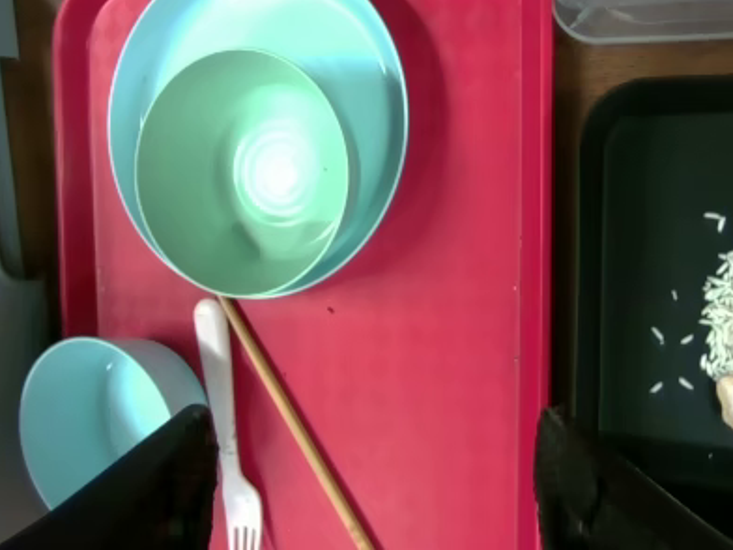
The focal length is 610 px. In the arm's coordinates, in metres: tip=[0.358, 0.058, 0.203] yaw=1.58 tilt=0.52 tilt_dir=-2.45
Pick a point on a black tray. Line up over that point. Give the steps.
Black tray: at (642, 253)
Going straight down, the gripper lands at: (522, 271)
Gap right in the image ≈ 0.053 m
Gap up in the image ≈ 0.011 m
Image right, in the arm's axes = (cos(yaw), sin(yaw)) = (cos(1.58), sin(1.58)) = (-0.009, 1.000)
Image up, in the arm's axes = (-sin(yaw), cos(yaw)) = (-1.000, -0.009)
Move = gap right × image right + gap up × image up = 0.053 × (-0.009, 1.000) + 0.011 × (-1.000, -0.009) = (-0.011, 0.053) m
New position = tip + move = (0.358, 0.058) + (-0.011, 0.053) = (0.347, 0.111) m
Length of the move = √((-0.011)² + 0.053²) = 0.054 m
Lined up before the move (within 0.02 m)? 0.054 ≥ 0.02, so no
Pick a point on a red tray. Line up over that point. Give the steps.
Red tray: at (474, 253)
Going straight down, the gripper lands at: (522, 271)
Gap right in the image ≈ -0.024 m
Gap up in the image ≈ 0.007 m
Image right, in the arm's axes = (cos(yaw), sin(yaw)) = (cos(1.58), sin(1.58)) = (-0.009, 1.000)
Image up, in the arm's axes = (-sin(yaw), cos(yaw)) = (-1.000, -0.009)
Move = gap right × image right + gap up × image up = -0.024 × (-0.009, 1.000) + 0.007 × (-1.000, -0.009) = (-0.007, -0.024) m
New position = tip + move = (0.358, 0.058) + (-0.007, -0.024) = (0.351, 0.034) m
Length of the move = √((-0.007)² + (-0.024)²) = 0.025 m
Lined up before the move (within 0.02 m)? 0.025 ≥ 0.02, so no
